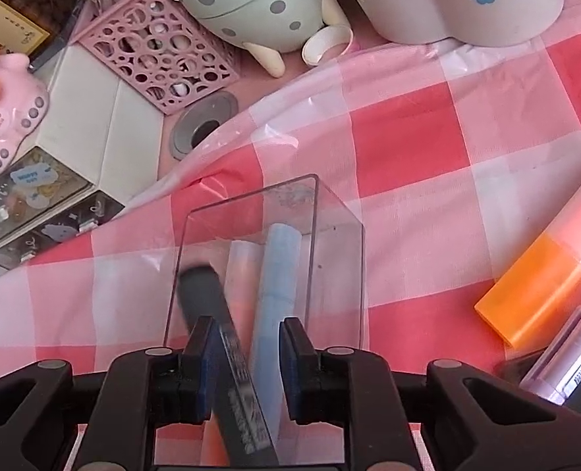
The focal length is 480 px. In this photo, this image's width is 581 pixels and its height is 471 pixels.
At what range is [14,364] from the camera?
0.934 feet

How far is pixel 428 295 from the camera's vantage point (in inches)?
7.65

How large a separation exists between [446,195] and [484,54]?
0.08 m

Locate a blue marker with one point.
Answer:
(278, 279)

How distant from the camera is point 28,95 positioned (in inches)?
9.38

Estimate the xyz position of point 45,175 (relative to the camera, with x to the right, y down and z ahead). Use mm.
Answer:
(-139, -33, 255)

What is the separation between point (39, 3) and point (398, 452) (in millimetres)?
319

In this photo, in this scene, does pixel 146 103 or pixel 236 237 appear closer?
pixel 236 237

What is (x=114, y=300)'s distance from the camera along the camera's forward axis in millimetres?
272

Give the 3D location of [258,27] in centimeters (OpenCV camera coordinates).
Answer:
(-1.7, -11.7, 26.1)

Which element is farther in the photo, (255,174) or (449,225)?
(255,174)

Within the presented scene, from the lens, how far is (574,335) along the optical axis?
0.14m

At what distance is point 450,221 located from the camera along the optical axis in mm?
202

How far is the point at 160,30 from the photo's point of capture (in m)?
0.28

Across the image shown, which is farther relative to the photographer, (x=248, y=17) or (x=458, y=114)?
(x=248, y=17)

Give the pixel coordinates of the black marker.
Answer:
[232,377]

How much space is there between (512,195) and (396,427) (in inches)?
5.85

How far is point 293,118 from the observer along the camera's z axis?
0.860ft

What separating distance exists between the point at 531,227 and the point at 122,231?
8.57 inches
